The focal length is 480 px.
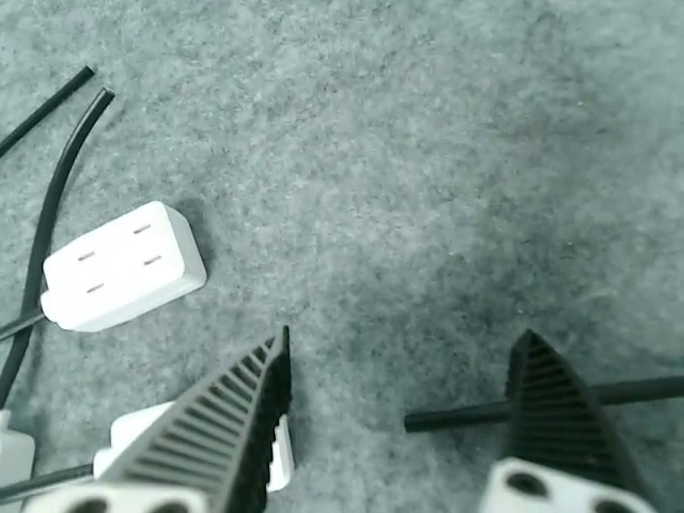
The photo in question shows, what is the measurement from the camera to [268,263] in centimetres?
17.0

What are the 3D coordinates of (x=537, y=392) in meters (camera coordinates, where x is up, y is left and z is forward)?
(-0.027, -0.040, 0.097)

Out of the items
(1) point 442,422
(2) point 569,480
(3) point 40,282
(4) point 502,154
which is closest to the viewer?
(2) point 569,480

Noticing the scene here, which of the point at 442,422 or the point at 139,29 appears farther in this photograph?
the point at 139,29

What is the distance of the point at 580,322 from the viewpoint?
0.145 meters

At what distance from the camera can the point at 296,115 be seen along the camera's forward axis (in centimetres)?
18.2

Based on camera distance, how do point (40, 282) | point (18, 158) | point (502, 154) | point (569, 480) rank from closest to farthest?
point (569, 480) < point (502, 154) < point (40, 282) < point (18, 158)

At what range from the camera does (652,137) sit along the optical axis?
0.152m

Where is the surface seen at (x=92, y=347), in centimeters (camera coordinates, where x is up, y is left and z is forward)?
(-3.3, 9.1, 17.9)

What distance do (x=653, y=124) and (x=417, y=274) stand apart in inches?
3.47

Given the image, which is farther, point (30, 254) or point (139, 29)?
point (139, 29)

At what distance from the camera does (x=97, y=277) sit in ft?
0.530

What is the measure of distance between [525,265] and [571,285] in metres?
0.014

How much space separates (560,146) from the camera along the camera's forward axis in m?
0.158

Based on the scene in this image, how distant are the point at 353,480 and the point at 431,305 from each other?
59 millimetres

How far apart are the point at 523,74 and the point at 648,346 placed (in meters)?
0.097

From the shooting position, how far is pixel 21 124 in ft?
0.677

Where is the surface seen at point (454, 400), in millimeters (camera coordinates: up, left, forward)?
(-44, -35, 147)

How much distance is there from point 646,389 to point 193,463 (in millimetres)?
120

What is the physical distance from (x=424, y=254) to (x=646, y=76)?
0.092m

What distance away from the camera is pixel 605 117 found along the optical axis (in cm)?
15.7

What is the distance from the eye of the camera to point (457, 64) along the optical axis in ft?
0.569
